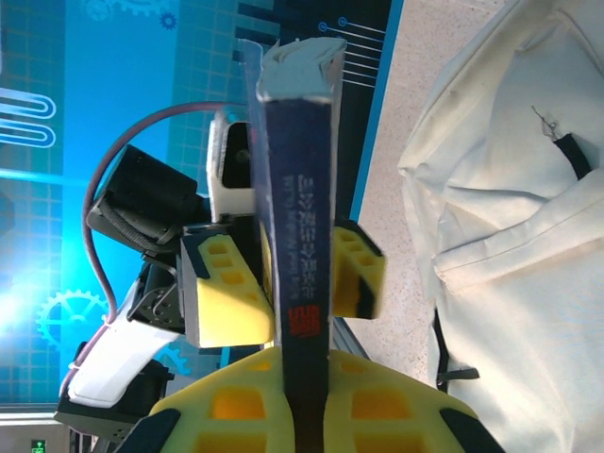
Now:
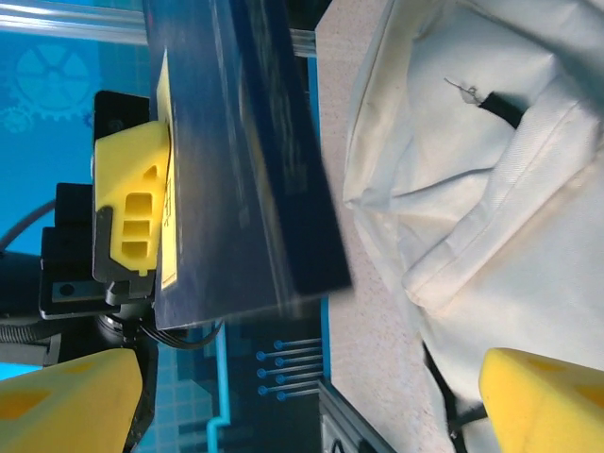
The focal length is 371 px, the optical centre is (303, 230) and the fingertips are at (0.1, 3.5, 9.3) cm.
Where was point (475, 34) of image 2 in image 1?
[574, 73]
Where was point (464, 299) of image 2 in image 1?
[483, 290]
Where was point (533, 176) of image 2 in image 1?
[577, 222]
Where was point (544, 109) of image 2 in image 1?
out of view
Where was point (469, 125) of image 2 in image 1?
[539, 153]
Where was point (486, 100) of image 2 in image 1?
[562, 139]
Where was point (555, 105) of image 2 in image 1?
out of view
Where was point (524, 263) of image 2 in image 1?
[543, 283]
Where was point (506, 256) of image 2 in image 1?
[530, 272]
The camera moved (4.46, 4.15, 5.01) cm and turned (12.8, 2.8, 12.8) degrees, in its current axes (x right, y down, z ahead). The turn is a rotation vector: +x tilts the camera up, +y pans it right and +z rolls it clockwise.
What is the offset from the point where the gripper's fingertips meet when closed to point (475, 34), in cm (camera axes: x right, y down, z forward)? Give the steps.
Same point in image 1: (574, 73)
Lens distortion: small
Without the rotation = (574, 73) rotated by (-12.8, -2.8, -12.8) degrees = (500, 119)
Disparity in y = 119 - 34 = 85 px
Pixels from centre = 119 - 230 = -111 px
Depth = (focal length * move down - pixels from centre * move ahead) / disparity = (371 * 4.15 - (-111) * 5.01) / 85 = (1539.65 - (-556.11)) / 85 = 2095.76 / 85 = 24.7 cm
Right of the camera ≈ 11.6 cm
Down from the camera ≈ -13.2 cm
Offset = (right, down, depth) - fingertips = (11.6, -13.2, 24.7) - (0.1, 3.5, 9.3) = (11.5, -16.7, 15.4) cm
Between the fingers? no
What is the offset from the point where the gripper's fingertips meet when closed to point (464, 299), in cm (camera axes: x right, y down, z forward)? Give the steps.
Same point in image 1: (483, 290)
Lens distortion: small
Without the rotation = (483, 290) rotated by (-12.8, -2.8, -12.8) degrees = (488, 335)
Disparity in y = 335 - 299 = 36 px
Pixels from centre = 335 - 230 = 105 px
Depth = (focal length * move down - pixels from centre * move ahead) / disparity = (371 * 4.15 - 105 * 5.01) / 36 = (1539.65 - 526.05) / 36 = 1013.6 / 36 = 28.2 cm
Right of the camera = (x - centre x) * depth / focal length = (464 - 303) * 28.2 / 371 = 12.2 cm
Down from the camera = (y - centre y) * depth / focal length = (299 - 230) * 28.2 / 371 = 5.2 cm
Offset = (right, down, depth) - fingertips = (12.2, 5.2, 28.2) - (0.1, 3.5, 9.3) = (12.1, 1.7, 18.9) cm
Between the fingers? no
